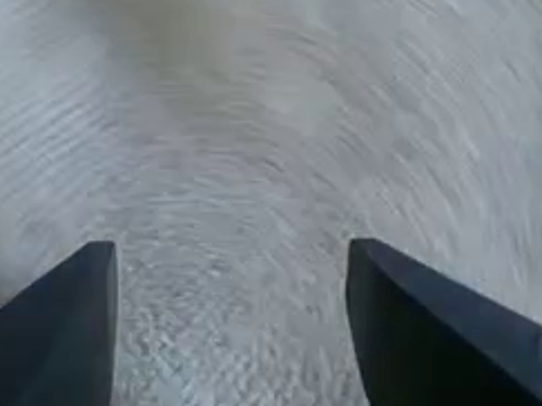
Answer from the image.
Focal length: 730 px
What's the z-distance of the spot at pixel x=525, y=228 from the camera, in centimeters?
It's roughly 17.6cm from the lens.
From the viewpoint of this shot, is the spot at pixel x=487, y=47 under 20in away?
Yes.
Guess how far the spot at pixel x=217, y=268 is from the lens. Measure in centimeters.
14.3cm or so.
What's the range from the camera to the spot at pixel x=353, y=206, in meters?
0.159m from the camera.
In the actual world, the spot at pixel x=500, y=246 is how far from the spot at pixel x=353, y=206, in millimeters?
Around 37mm.
